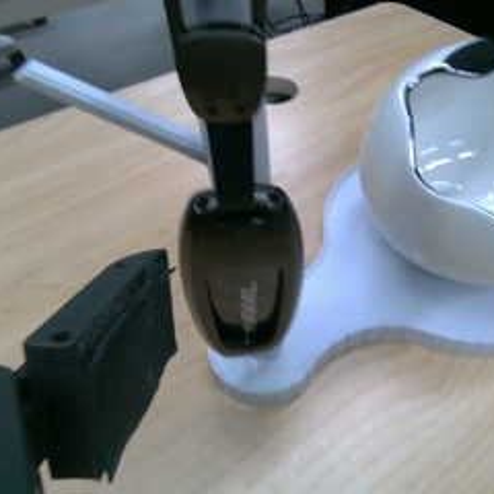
1. Swinging the camera right or left: which one points it more away from the bowl at pixel [490, 161]?
[A] right
[B] left
B
2. Select true or false: the bowl at pixel [490, 161] would be the shorter one if set beside the black key fob.
[A] true
[B] false
B
